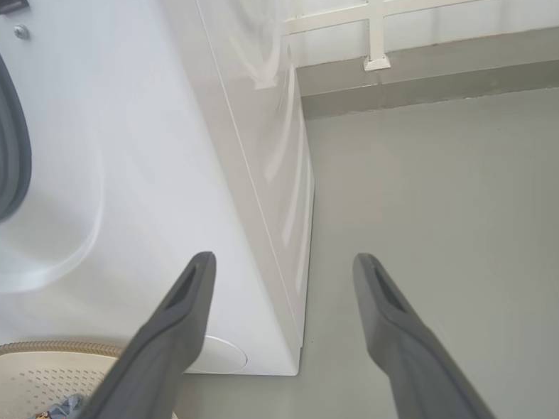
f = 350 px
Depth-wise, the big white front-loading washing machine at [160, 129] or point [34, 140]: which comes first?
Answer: The big white front-loading washing machine at [160, 129] sits closer.
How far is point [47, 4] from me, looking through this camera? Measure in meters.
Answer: I'd estimate 0.165 meters.
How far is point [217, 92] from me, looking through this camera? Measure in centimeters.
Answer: Around 22.8 centimeters.
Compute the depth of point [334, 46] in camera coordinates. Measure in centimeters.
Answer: Depth: 93.3 centimeters.
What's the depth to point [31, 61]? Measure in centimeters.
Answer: Its depth is about 20.2 centimeters.
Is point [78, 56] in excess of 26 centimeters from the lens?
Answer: no
